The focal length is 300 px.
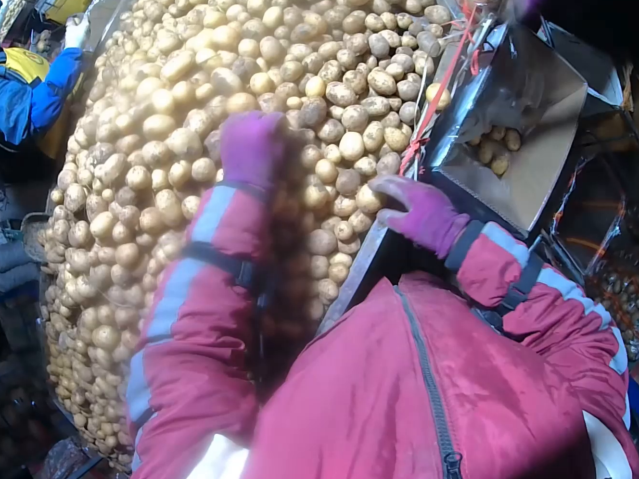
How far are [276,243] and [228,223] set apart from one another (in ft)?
0.56

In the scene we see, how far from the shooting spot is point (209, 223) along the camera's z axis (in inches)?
12.92

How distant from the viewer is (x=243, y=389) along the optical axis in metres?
0.27

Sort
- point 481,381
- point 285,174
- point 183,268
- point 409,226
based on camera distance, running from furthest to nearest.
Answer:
point 285,174, point 409,226, point 183,268, point 481,381

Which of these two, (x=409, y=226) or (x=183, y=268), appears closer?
(x=183, y=268)

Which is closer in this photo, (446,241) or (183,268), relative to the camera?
(183,268)

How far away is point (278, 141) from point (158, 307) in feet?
0.88

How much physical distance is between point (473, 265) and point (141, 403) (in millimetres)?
387

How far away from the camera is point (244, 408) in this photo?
24.5 centimetres

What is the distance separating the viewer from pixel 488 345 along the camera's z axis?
0.21 m

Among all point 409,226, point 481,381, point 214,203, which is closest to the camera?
point 481,381

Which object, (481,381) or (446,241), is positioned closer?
(481,381)

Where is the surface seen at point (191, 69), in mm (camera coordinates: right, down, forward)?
(-223, -306, 430)

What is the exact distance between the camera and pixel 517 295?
0.29m

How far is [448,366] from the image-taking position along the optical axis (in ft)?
0.67

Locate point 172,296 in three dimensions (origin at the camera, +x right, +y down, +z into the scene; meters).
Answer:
(-0.155, 0.062, 0.283)

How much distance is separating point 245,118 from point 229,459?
40.7 cm

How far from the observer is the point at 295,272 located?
0.52 metres

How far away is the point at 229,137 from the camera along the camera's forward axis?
37.3 centimetres

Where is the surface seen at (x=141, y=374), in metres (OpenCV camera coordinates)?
(-0.165, 0.130, 0.220)

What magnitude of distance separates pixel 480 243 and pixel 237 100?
40.6cm

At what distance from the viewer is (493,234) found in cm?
31.1

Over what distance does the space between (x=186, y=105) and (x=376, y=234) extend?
408 mm
